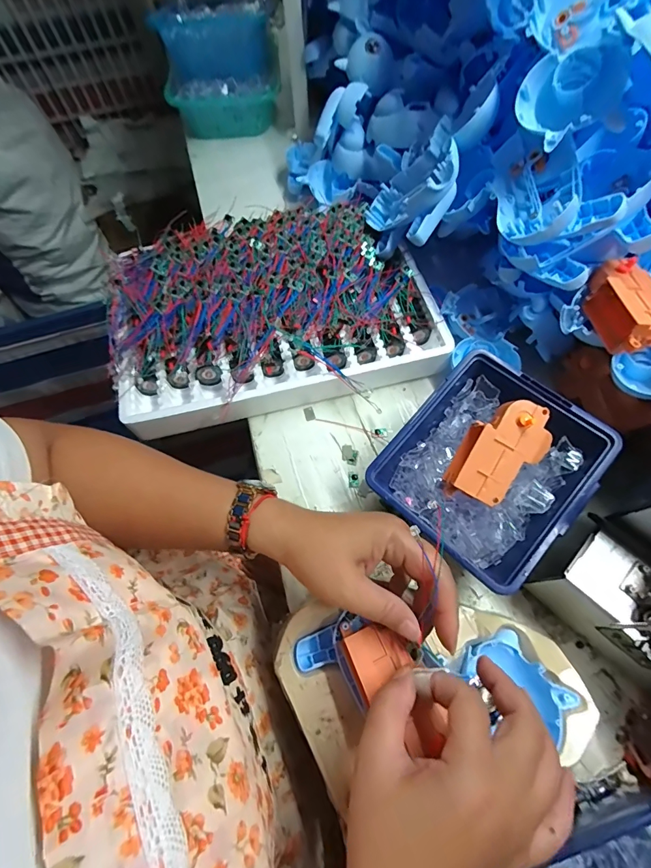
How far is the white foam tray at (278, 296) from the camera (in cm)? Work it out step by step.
Edges: (110, 347), (422, 277)
Physical span ≈ 36.0 cm
Span in pixels = √((422 - 110)² + (347 - 277)²) = 320 px
Focal length ≈ 390 px
Distance from the camera = focal length · physical span / span in pixels = 390 · 36.0 / 320 = 43.9 cm
